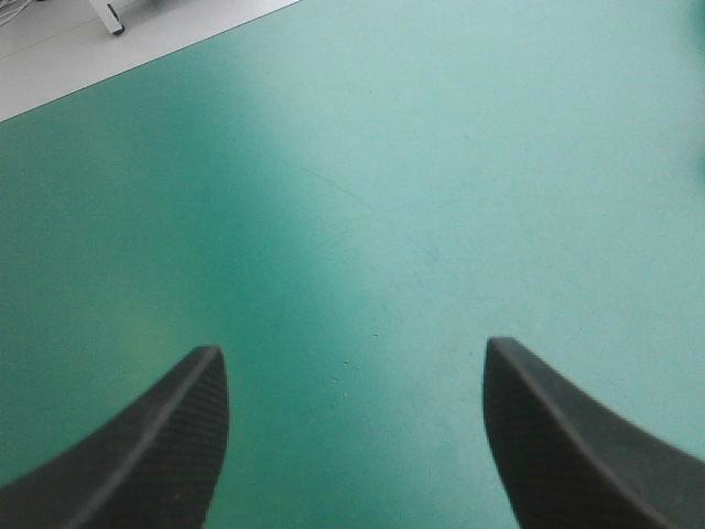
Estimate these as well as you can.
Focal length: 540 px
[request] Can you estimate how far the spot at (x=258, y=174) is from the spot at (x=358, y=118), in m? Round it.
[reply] 0.11 meters.
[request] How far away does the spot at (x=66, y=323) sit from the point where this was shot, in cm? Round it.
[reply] 46 centimeters.
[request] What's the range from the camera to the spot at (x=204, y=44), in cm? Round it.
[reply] 62 centimeters.
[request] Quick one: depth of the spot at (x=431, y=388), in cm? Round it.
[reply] 37 centimeters.
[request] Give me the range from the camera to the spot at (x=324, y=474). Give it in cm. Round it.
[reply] 35 centimeters.
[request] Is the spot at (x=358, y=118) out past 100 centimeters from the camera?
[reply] No.
